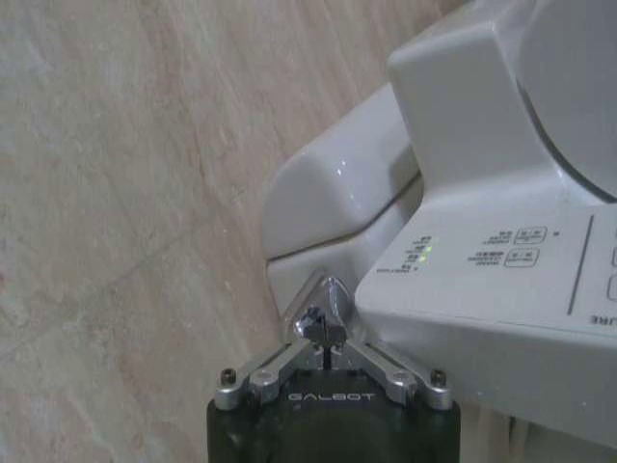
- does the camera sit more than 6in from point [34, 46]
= yep
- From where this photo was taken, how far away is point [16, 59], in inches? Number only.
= 11.4
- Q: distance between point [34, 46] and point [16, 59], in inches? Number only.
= 0.7
